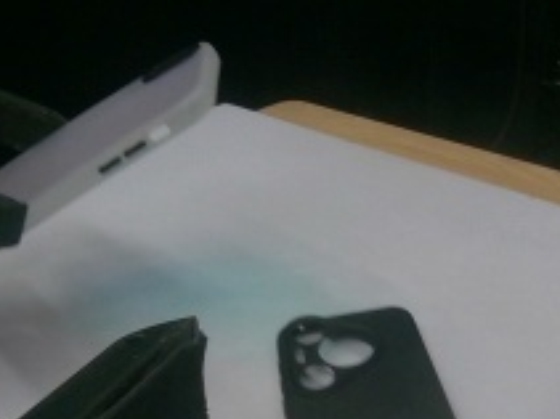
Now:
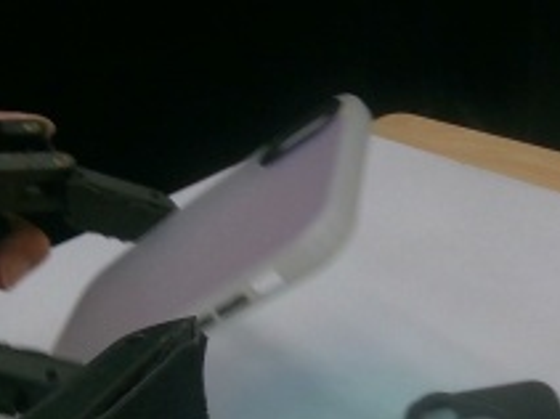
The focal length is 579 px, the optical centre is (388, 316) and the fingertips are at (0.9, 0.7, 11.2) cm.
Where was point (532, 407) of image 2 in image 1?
[390, 327]
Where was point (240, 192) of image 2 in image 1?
[125, 101]
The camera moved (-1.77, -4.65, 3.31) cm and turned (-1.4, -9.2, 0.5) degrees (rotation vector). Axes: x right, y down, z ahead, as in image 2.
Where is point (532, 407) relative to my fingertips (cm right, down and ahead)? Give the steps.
Same point in image 1: (390, 327)
Lens distortion: small
Corrected for the turn = (390, 327) rotated by (1.4, 9.2, -0.5) degrees = (484, 312)
Shift in y = 312 - 407 = -95 px
Pixels from centre = 312 - 316 = -4 px
Depth = (focal length · move down - pixels from centre · move ahead) / shift = (579 · (-4.65) - (-4) · 3.31) / (-95) = (-2692.35 - (-13.24)) / (-95) = -2679.11 / (-95) = 28.2 cm
Right of the camera = (x - centre x) · depth / focal length = (532 - 388) · 28.2 / 579 = 7.0 cm
Down from the camera = (y - centre y) · depth / focal length = (407 - 316) · 28.2 / 579 = 4.4 cm
From the fingertips = (right, down, depth) - fingertips = (7.0, 4.4, 28.2) - (0.9, 0.7, 11.2) = (6.1, 3.7, 17.0) cm
Between the fingers? no
